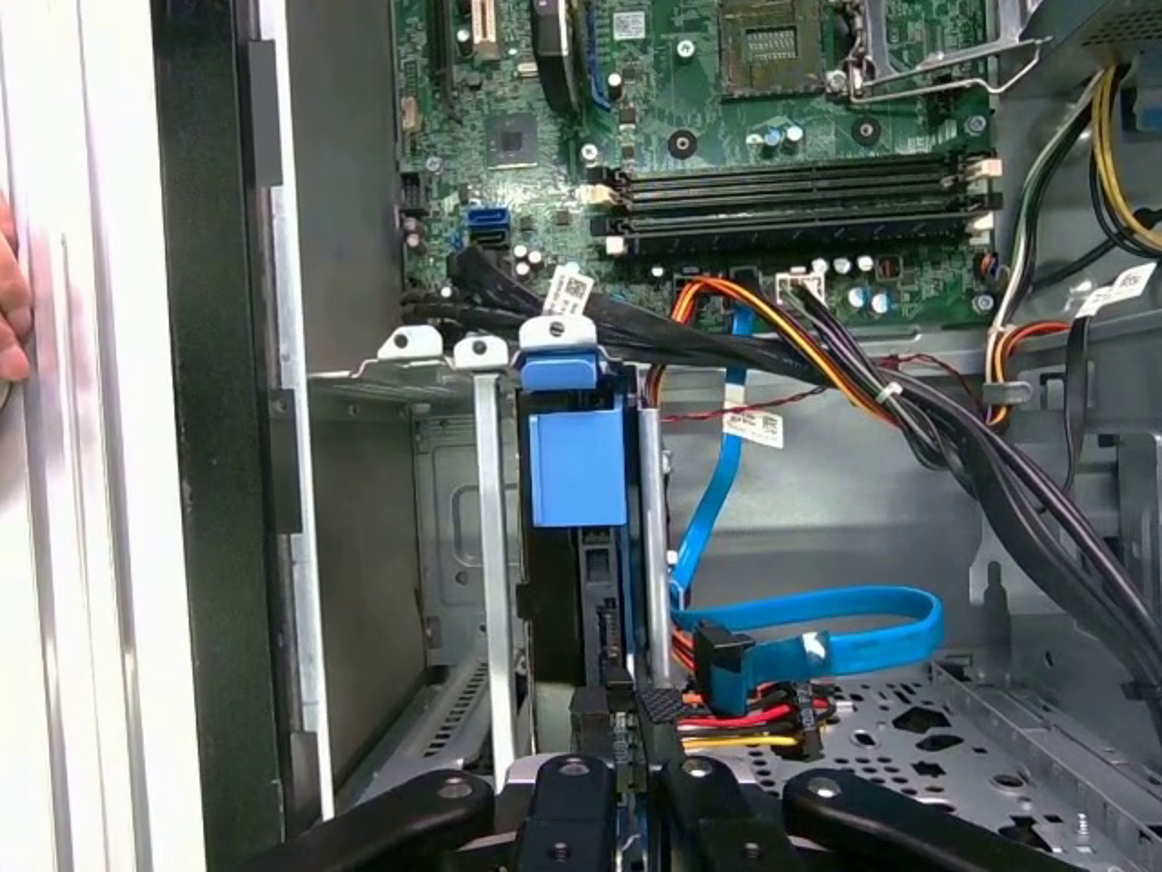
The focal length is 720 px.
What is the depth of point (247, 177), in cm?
15.4
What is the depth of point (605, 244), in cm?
29.7
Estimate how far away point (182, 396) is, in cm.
15.4
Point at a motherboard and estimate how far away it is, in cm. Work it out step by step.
Location: (643, 144)
Edges: (400, 163), (997, 163)
Apparent size = 997 - 400 = 597 px
Physical size ≈ 24.0 cm
Distance = focal length · physical size / apparent size = 720 · 24.0 / 597 = 28.9 cm
